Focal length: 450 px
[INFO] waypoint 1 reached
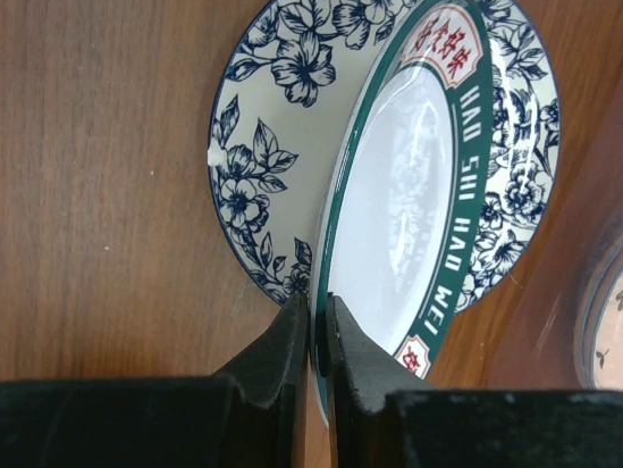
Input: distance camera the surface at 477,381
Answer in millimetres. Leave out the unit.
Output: 337
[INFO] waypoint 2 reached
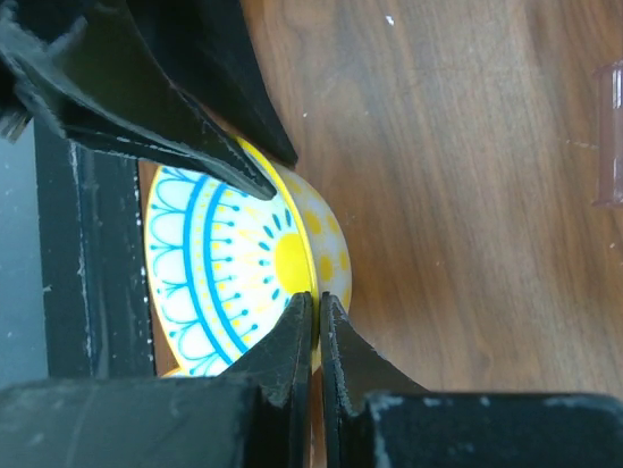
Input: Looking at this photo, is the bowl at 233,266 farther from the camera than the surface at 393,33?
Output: No
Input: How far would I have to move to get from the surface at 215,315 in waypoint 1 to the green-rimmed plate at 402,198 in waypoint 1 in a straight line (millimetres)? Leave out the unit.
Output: 135
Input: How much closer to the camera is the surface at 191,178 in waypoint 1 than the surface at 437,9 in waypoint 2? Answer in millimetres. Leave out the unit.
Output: 55
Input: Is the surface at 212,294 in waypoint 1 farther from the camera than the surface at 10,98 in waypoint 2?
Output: Yes
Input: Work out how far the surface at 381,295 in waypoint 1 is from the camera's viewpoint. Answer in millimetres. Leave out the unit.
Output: 219
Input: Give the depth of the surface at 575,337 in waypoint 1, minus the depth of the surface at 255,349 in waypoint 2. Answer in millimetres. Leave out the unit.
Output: 235
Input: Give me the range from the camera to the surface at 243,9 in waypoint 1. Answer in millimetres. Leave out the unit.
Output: 238
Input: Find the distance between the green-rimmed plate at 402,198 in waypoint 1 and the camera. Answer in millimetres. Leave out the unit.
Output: 216
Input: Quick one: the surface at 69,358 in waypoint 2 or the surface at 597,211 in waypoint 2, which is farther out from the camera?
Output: surface at 69,358 in waypoint 2
